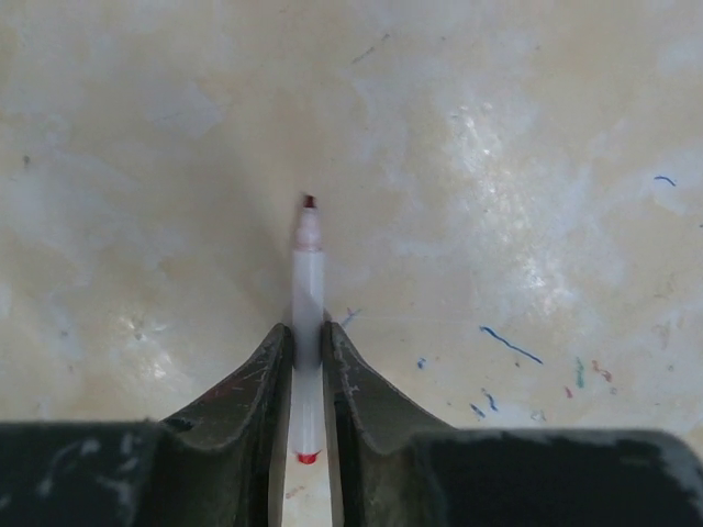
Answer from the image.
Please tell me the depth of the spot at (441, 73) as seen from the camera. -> 0.135 metres.
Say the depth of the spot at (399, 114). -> 0.137 metres.
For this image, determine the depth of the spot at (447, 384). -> 0.158 metres.
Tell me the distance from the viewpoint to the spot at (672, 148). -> 0.144 metres.
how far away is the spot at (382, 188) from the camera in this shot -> 0.141 metres.
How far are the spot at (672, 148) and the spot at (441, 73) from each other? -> 0.072 metres.
